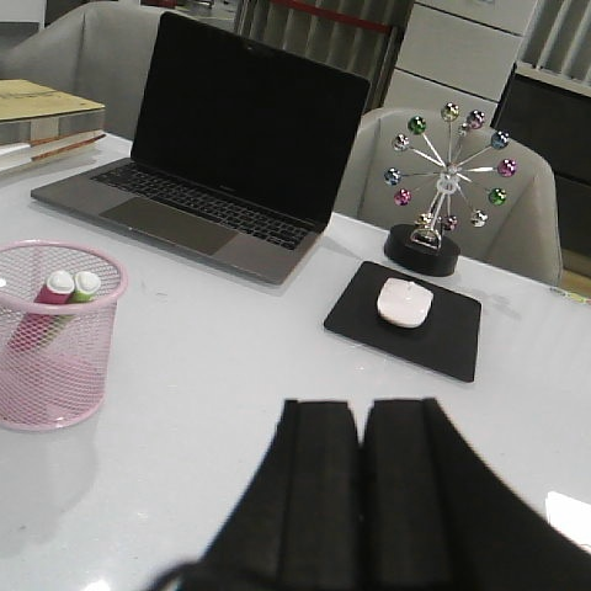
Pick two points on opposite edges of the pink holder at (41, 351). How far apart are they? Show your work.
Real size ≈ 12.6 cm
Edges: (49, 241), (49, 427)
Size in pixels = 427 − 241 = 186 px
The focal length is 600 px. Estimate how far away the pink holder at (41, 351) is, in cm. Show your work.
Depth = focal length × real size / size in pixels = 600 × 12.6 / 186 = 40.6 cm
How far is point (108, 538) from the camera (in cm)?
34.9
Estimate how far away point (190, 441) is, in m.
0.432
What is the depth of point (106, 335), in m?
0.406
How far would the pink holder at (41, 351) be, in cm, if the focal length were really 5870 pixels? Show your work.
Depth = focal length × real size / size in pixels = 5870 × 12.6 / 186 = 397.6 cm
